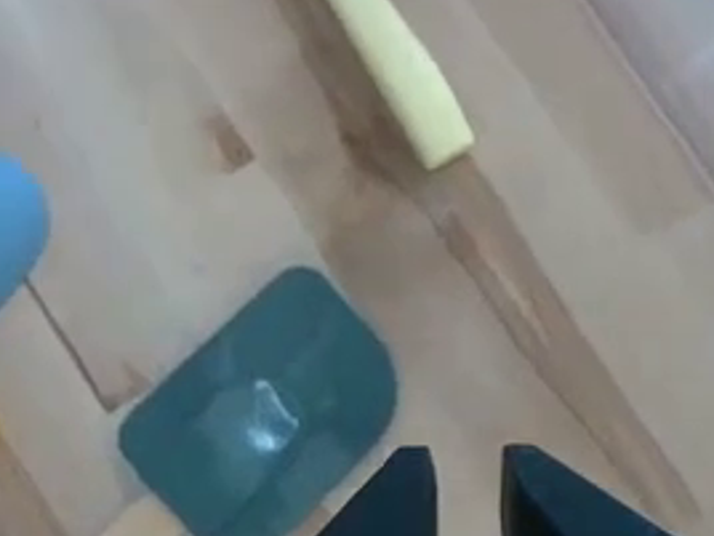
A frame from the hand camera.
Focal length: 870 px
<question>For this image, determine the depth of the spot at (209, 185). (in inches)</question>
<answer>11.6 in</answer>
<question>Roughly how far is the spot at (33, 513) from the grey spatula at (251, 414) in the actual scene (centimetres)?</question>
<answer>8.1 cm</answer>
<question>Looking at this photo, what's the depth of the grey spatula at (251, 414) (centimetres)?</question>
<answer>27.3 cm</answer>
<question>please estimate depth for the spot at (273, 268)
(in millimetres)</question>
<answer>288 mm</answer>
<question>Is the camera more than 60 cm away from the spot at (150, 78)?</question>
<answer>no</answer>
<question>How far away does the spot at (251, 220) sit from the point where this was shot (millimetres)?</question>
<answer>291 mm</answer>
